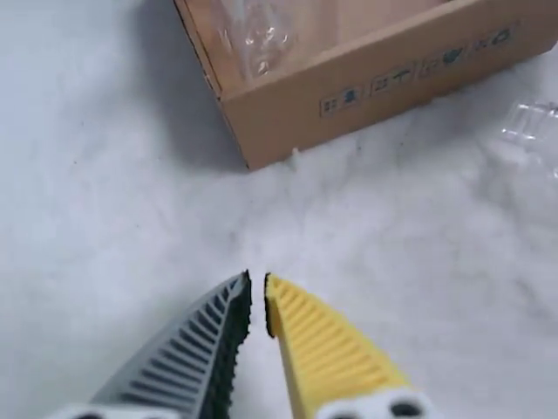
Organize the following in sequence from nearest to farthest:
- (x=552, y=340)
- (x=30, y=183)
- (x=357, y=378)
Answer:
(x=357, y=378) → (x=552, y=340) → (x=30, y=183)

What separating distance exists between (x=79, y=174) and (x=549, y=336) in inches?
8.27

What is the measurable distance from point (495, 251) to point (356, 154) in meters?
0.069

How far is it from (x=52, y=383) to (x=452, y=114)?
204 mm

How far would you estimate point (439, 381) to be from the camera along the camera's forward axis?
14.1cm

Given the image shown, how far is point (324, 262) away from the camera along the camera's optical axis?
0.530ft

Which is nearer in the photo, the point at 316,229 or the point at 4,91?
the point at 316,229

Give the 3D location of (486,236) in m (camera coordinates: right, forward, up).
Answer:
(0.083, 0.159, -0.010)

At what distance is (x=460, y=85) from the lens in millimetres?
185

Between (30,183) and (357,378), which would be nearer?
(357,378)

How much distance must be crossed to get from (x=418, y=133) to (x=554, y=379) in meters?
0.108

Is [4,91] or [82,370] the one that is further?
[4,91]

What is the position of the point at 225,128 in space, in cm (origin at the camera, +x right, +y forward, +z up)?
(-2.7, 19.2, 4.0)

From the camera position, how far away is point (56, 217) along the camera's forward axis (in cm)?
18.3

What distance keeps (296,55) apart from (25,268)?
161mm

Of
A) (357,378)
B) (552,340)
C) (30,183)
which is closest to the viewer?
(357,378)

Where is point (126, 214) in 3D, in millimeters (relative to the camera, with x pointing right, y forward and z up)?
(-70, 180, -2)

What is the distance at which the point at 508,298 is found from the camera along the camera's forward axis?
0.490ft

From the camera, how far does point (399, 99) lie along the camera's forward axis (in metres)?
0.175

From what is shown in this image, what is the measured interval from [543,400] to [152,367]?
13.3cm

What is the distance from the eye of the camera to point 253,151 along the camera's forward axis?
16.7 cm

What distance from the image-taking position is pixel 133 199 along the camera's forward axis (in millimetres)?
182

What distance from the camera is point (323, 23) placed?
0.205 meters
